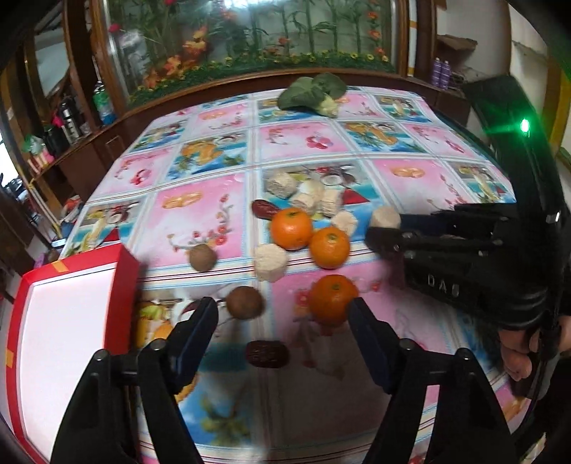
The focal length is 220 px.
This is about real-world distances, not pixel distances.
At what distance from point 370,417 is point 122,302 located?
0.637ft

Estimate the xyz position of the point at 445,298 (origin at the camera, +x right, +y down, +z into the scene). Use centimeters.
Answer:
(7.5, 2.6, 7.9)

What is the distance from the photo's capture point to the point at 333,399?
0.363ft

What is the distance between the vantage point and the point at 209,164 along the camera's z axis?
29.4cm

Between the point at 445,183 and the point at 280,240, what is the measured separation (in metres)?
0.24

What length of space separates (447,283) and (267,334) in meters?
0.12

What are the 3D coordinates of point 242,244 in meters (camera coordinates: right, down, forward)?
(-0.037, 0.003, 0.197)

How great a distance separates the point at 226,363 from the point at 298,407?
0.187 feet

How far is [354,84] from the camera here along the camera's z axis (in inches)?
39.91

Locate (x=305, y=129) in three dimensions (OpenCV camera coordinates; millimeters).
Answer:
(38, -191, 340)

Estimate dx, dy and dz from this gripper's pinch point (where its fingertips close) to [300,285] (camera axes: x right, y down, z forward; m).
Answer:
(0.014, -0.001, 0.036)

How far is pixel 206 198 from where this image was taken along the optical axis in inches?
9.59

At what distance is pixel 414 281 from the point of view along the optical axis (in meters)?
0.10

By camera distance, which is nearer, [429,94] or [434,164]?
[434,164]

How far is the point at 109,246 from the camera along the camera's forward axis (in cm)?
14.8

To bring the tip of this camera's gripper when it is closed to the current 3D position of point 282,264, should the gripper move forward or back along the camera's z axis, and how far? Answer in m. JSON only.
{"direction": "forward", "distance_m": 0.034}

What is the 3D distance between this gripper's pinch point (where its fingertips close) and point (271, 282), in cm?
4.1

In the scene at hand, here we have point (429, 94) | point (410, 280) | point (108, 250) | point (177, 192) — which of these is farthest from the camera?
point (429, 94)

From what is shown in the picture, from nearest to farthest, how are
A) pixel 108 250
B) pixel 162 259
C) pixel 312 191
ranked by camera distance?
pixel 108 250
pixel 162 259
pixel 312 191

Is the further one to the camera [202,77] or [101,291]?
[202,77]

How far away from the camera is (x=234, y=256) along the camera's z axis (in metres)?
0.19

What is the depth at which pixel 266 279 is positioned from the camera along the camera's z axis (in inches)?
6.55

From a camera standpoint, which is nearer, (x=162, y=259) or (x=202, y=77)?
(x=162, y=259)

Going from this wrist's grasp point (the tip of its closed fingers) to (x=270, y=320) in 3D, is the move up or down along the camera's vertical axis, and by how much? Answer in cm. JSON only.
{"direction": "down", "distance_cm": 2.2}

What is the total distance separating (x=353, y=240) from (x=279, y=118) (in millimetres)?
320

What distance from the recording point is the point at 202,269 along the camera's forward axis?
0.17 m

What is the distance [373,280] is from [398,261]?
32 mm
